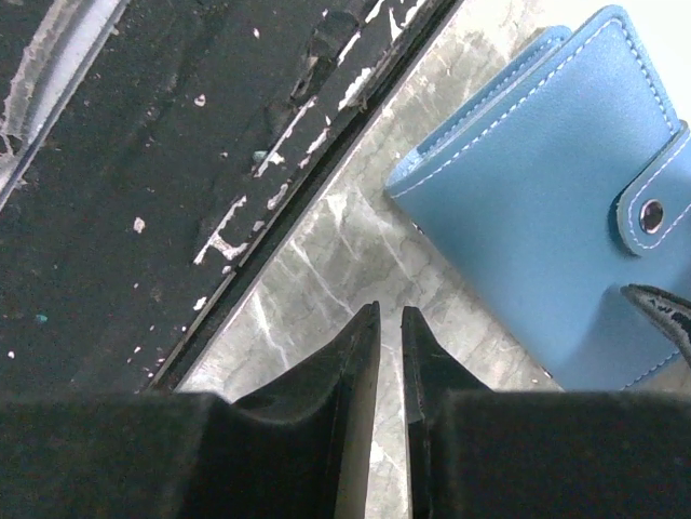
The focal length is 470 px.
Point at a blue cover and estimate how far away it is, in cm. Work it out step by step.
Location: (524, 188)
Edges: (488, 304), (688, 131)
Size in pixels = √((688 - 488)² + (304 - 131)²) = 264 px
Physical size ≈ 7.4 cm
Depth = focal length · physical size / size in pixels = 470 · 7.4 / 264 = 13.2 cm
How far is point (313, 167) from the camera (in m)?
0.143
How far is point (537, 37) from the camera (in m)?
0.143
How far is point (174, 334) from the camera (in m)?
0.151
